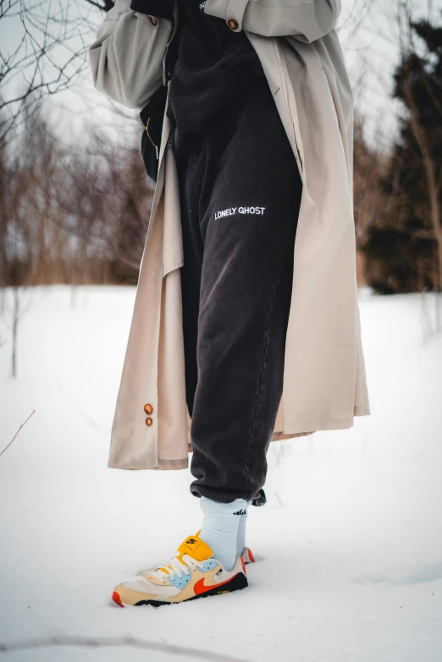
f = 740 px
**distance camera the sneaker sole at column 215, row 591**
approx. 1.43 m

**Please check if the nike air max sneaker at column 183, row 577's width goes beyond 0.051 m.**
yes

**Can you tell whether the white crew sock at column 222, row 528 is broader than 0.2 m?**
no

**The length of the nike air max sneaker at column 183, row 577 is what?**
approx. 0.26 m

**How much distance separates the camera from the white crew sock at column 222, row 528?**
approx. 1.46 m

